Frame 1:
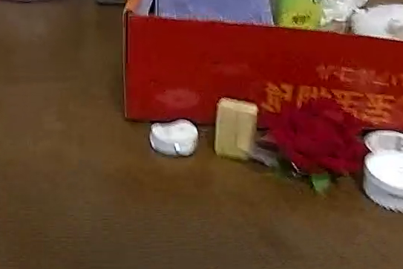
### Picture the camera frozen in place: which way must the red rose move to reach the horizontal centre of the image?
left

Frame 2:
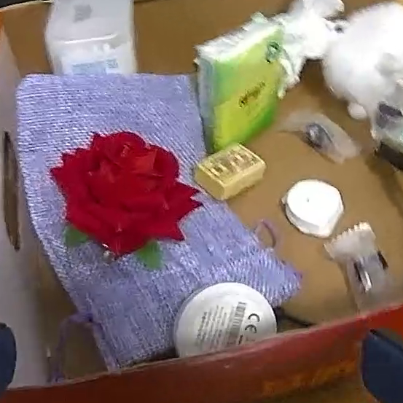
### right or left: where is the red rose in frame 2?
left

